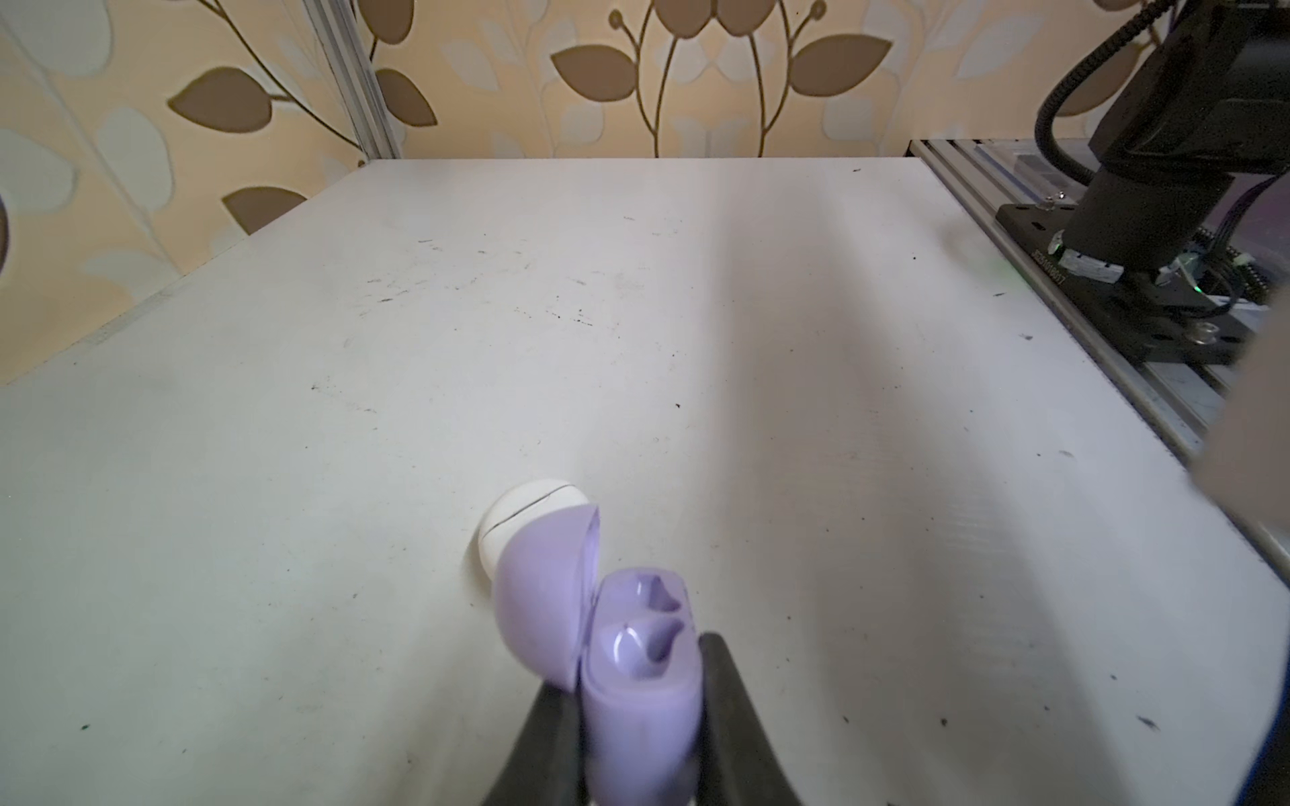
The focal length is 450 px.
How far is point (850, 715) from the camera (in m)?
0.15
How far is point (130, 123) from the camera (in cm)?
39.1
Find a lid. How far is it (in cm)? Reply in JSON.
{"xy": [544, 583], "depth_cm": 7.6}
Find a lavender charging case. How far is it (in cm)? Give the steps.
Pixel: (611, 642)
Edges: (562, 688), (691, 616)
Size in pixels = sqrt((691 - 562)^2 + (688 - 616)^2) = 148 px
Physical size ≈ 2.4 cm
Distance from the camera = focal length * physical size / size in pixels = 450 * 2.4 / 148 = 7.3 cm
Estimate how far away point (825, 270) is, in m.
0.36
